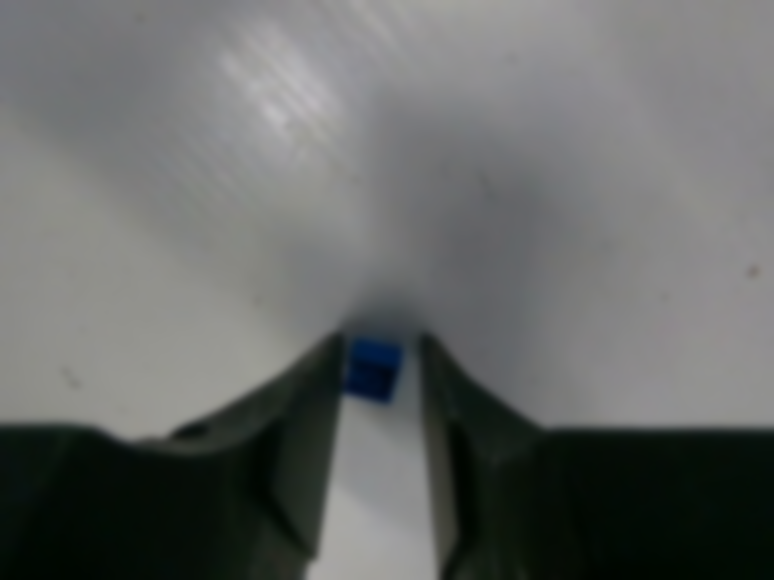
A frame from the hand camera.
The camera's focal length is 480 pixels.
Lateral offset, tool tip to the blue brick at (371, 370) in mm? left by 2
